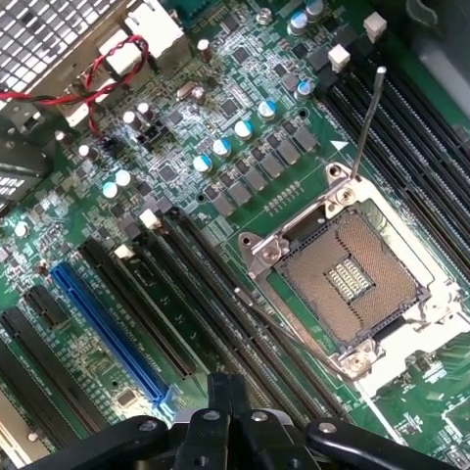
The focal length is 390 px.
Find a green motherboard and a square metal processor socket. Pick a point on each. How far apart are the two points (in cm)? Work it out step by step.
Green motherboard: at (206, 166), depth ≈ 19.3 cm
Square metal processor socket: at (359, 285), depth ≈ 19.7 cm
Gap in the image plane ≈ 9.9 cm
Depth gap = 19.7 - 19.3 = 0.4 cm
Straight-line distance = √(gap in the image plane² + depth gap²) = √(9.9² + 0.4²) = 9.9 cm
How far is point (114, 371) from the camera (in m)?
0.216
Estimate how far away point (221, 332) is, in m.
0.202
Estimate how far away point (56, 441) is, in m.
0.211
